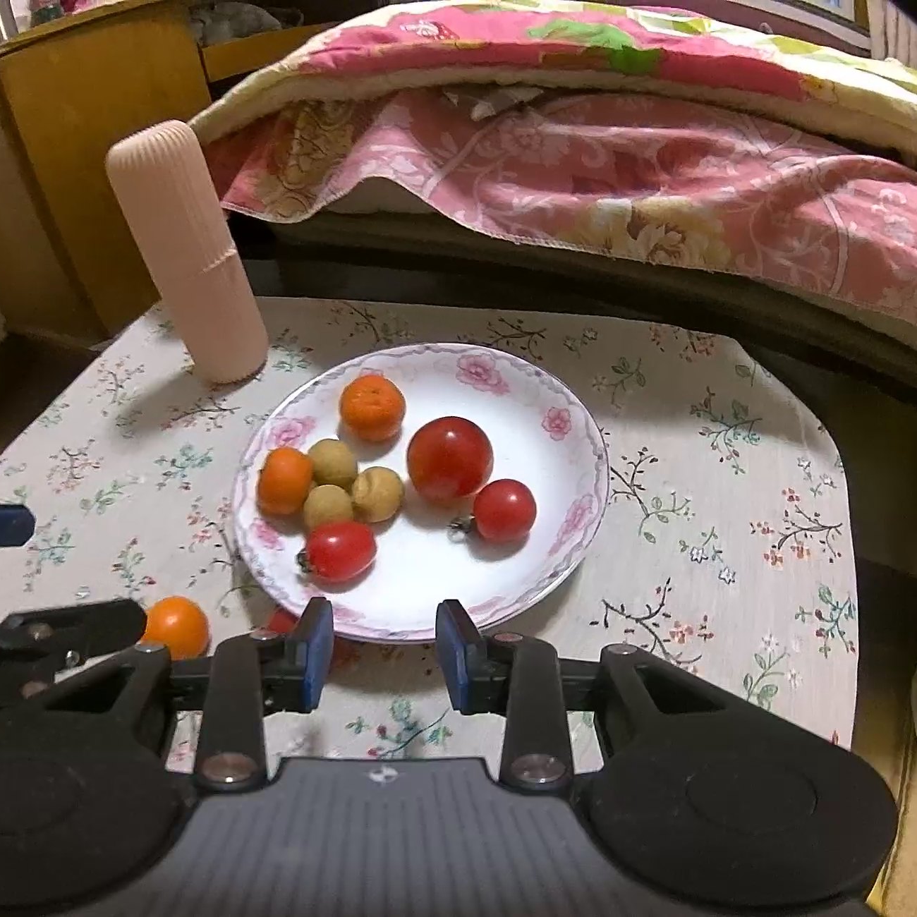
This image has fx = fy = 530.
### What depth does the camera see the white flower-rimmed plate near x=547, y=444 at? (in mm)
Its depth is about 264 mm.

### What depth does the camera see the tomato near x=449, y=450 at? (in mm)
Its depth is about 238 mm.

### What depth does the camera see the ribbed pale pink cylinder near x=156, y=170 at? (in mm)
Its depth is about 236 mm.

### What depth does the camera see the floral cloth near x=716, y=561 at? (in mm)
Its depth is about 217 mm.

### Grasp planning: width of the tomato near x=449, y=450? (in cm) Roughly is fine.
About 4 cm.

